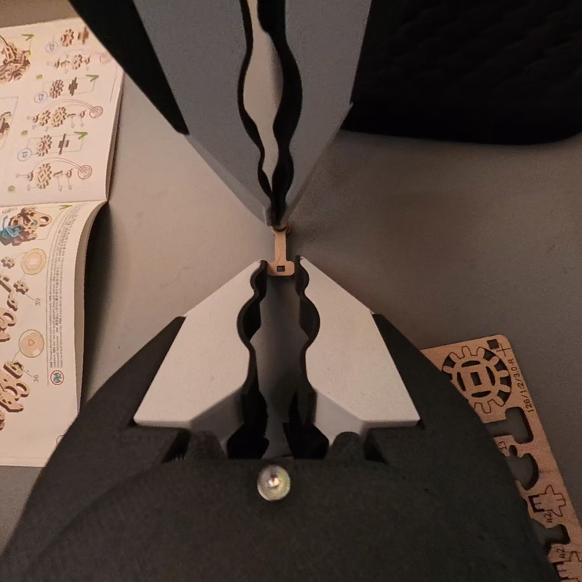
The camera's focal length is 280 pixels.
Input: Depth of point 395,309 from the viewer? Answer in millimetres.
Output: It's roughly 148 millimetres from the lens.
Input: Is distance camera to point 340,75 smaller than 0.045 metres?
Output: No.
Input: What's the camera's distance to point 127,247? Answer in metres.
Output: Estimated at 0.166 metres.
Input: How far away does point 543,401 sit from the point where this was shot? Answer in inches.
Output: Around 5.3 inches.
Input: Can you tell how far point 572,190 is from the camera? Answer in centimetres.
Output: That's 15.2 centimetres.
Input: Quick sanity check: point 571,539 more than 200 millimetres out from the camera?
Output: No.
